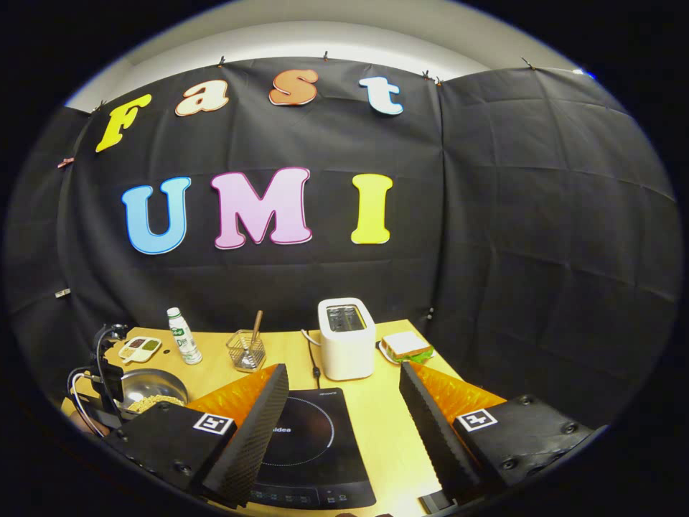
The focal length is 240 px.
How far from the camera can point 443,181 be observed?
104.6cm

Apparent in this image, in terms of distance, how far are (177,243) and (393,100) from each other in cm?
124.8

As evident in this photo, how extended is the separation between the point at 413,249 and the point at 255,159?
83.3 cm

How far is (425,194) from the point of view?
102.5cm

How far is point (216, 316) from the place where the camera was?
0.84 meters

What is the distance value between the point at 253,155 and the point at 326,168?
30.6cm

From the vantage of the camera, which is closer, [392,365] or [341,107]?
[392,365]

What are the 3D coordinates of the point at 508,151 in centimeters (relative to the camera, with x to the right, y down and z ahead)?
(69.5, -52.0, 68.3)

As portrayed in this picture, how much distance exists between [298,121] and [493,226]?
97.5cm

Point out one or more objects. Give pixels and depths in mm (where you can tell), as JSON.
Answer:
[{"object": "pot", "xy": [151, 388]}, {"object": "cooktop", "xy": [308, 445]}, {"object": "toaster", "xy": [346, 337], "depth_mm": 472}, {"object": "sandwich", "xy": [407, 346], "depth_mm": 564}]

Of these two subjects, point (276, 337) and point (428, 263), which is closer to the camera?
point (276, 337)

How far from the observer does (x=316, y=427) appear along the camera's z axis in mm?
305

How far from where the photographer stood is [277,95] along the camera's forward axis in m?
0.74

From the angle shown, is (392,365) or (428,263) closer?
(392,365)

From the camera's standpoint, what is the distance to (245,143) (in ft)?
2.49

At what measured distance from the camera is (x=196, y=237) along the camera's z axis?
76.6 centimetres

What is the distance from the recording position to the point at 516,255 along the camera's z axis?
2.393 ft

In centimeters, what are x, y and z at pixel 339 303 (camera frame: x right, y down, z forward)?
(-1.3, 14.8, 65.6)
